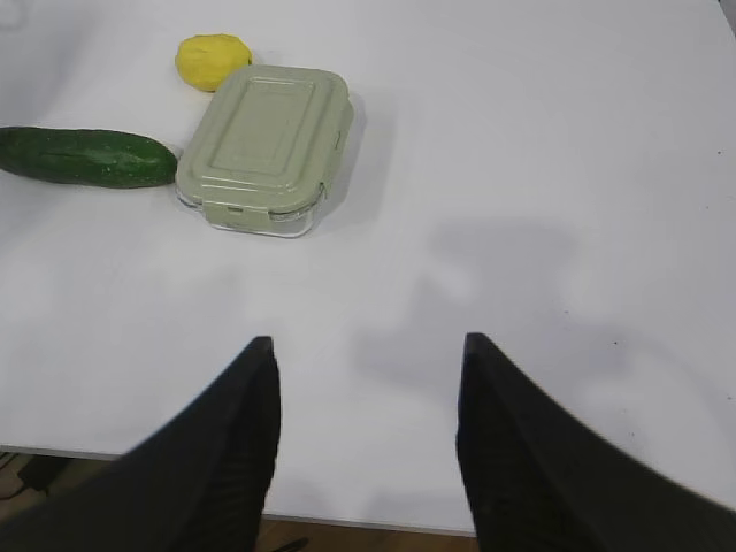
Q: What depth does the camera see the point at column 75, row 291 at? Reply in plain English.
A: Along the camera's viewing axis, the point at column 75, row 291 is 40.9 centimeters out.
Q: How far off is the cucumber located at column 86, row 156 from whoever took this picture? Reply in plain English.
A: The picture puts the cucumber located at column 86, row 156 at a depth of 43.5 centimeters.
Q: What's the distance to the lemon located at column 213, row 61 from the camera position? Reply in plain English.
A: The lemon located at column 213, row 61 sits 49.6 centimeters from the camera.
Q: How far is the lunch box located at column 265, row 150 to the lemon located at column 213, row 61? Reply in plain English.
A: The distance separating the lunch box located at column 265, row 150 and the lemon located at column 213, row 61 is roughly 14.7 centimeters.
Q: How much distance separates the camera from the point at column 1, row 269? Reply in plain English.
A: Along the camera's viewing axis, the point at column 1, row 269 is 42.2 centimeters out.
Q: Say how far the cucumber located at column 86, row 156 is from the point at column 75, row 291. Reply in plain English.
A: A straight line from the cucumber located at column 86, row 156 to the point at column 75, row 291 would be 10.4 centimeters long.
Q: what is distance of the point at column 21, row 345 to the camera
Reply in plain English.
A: Looking through the camera, the point at column 21, row 345 is about 38.8 centimeters away.
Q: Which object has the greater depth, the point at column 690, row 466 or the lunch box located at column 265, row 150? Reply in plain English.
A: When the point at column 690, row 466 and the lunch box located at column 265, row 150 are compared by camera distance, the farther is the lunch box located at column 265, row 150.
